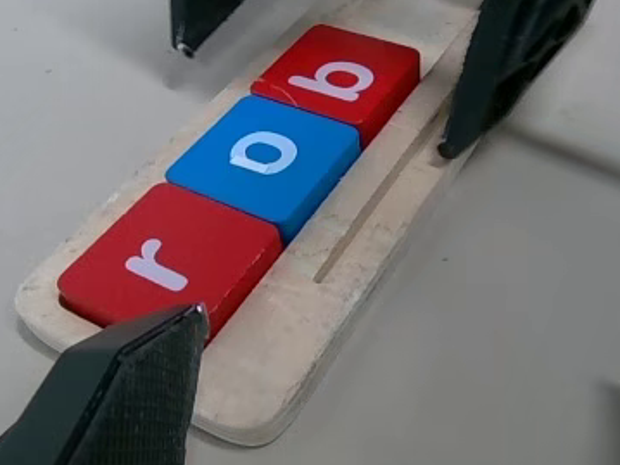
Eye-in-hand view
Given the point at (505, 286) and the point at (88, 68), return the one farther from the camera.
Answer:
the point at (88, 68)
Is the point at (56, 337) at less than 60 mm from the camera? Write 1 for yes and 0 for no.
Answer:
0
Give me the depth of the wooden tray located at (351, 263). Answer in millimeters.
Answer:
approximately 134 mm
Taking the point at (123, 369) as the reference, how far behind it is the point at (296, 80) in depth? Answer in millimeters.
Answer:
approximately 88 mm
